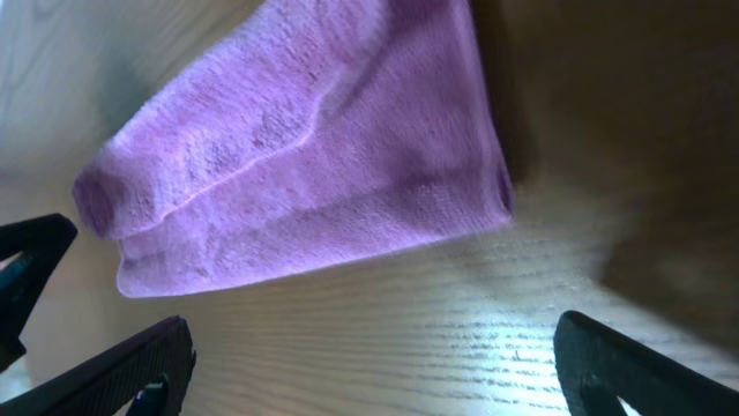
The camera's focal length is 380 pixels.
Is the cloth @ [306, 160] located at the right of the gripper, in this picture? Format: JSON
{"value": false}
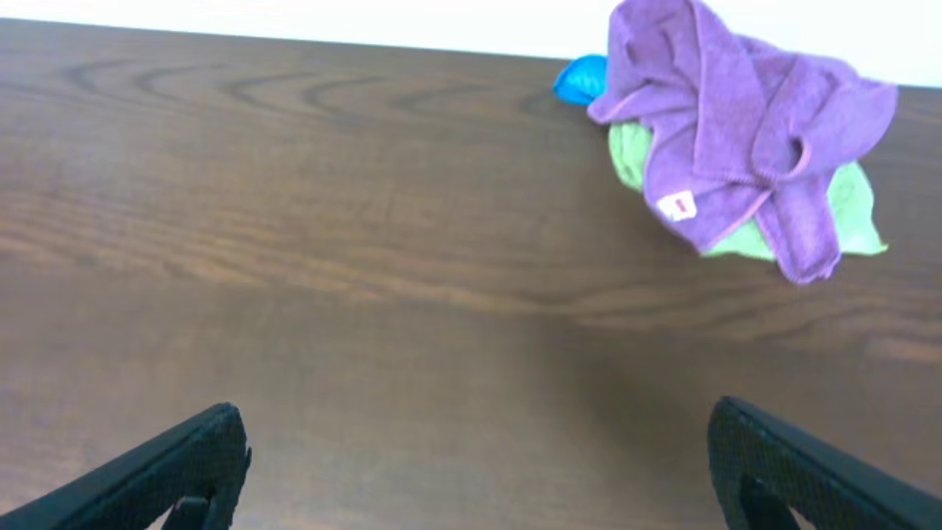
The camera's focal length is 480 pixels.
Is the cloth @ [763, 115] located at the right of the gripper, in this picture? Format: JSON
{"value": true}
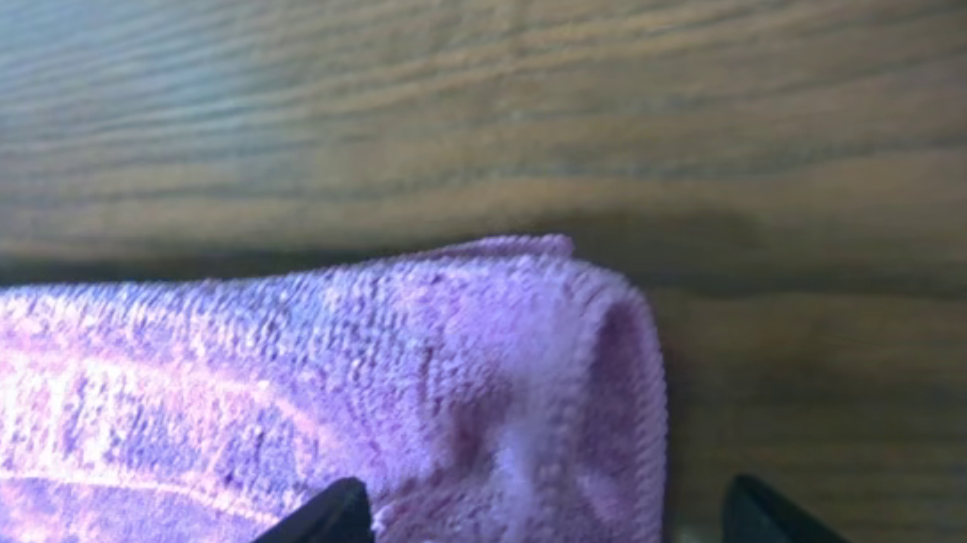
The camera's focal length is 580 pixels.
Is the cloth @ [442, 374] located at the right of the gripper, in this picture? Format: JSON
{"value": false}
